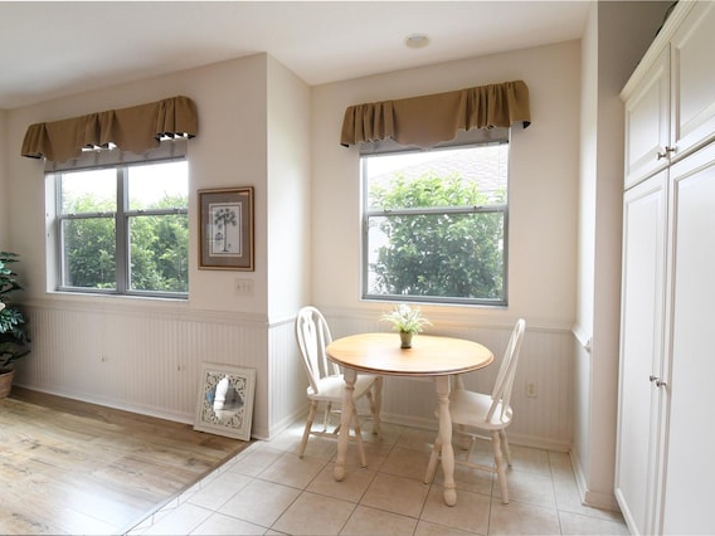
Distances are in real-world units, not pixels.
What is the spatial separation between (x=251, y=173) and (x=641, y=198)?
2.25m

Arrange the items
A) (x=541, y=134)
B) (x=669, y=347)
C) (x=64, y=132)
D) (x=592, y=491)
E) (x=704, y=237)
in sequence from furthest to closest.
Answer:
(x=64, y=132) > (x=541, y=134) > (x=592, y=491) > (x=669, y=347) > (x=704, y=237)

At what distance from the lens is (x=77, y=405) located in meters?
3.27

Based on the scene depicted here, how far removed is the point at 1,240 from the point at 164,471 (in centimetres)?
296

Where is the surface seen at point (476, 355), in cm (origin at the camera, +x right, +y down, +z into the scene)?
(70, 51, 221)

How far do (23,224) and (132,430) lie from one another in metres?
2.34

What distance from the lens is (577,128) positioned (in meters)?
2.39

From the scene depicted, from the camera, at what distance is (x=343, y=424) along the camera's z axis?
7.12ft

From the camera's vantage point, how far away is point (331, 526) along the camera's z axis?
1811 millimetres

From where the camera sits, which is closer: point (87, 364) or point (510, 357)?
point (510, 357)

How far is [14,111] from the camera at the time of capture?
3616 mm

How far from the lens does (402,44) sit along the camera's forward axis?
2460 mm

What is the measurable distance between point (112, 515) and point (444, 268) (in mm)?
2395

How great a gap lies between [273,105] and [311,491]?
245cm

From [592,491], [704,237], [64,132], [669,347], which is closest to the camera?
[704,237]

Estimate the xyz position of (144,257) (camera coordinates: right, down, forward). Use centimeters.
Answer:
(-179, -9, 325)

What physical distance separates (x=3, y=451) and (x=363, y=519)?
2.33 metres

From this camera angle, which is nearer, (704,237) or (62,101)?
(704,237)

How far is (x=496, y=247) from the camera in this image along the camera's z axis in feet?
8.80

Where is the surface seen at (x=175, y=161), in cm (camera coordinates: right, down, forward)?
(-144, -84, 305)

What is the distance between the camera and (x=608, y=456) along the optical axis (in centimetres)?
190

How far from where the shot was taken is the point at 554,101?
2432 mm
